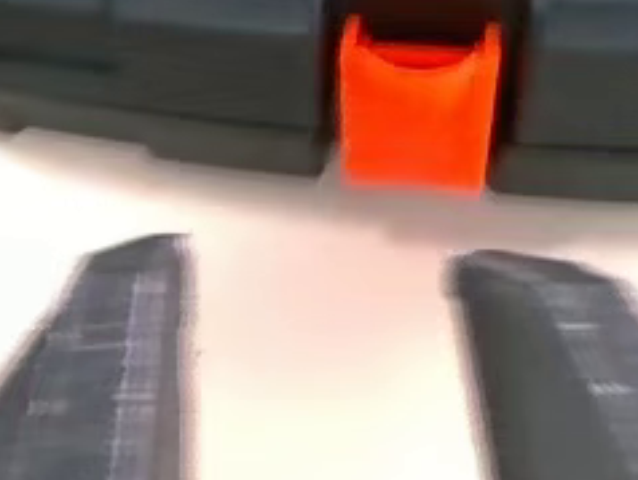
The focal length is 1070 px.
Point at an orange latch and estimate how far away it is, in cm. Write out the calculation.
Pixel: (416, 103)
Edges: (339, 99), (494, 108)
Size in the image = sqrt((494 - 339)^2 + (108 - 99)^2) = 155 px
Physical size ≈ 2.8 cm
Depth = focal length * physical size / size in the image = 1070 * 2.8 / 155 = 19.3 cm
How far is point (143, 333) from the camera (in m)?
0.08
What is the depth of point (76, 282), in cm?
9.0
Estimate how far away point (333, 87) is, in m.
0.20
